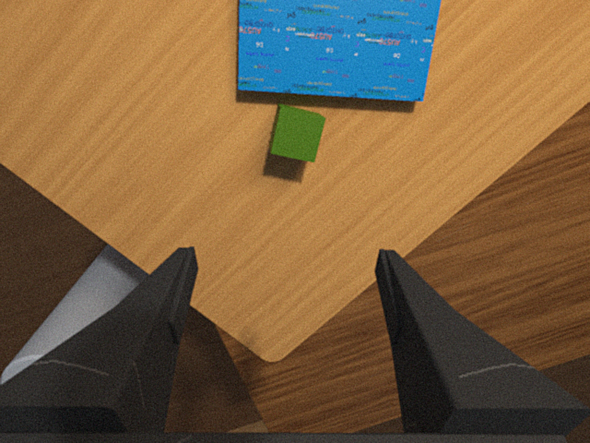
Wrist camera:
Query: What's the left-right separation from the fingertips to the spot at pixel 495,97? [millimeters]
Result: I'd say 196 millimeters right.
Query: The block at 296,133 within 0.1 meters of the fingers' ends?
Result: No
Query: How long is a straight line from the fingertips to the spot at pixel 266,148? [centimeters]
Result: 25.9 centimeters away.
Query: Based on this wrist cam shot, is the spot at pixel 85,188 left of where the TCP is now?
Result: Yes
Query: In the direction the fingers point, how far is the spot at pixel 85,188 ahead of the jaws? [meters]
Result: Estimated 0.214 meters.
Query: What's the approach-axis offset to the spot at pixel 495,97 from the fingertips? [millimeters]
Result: Roughly 274 millimeters.
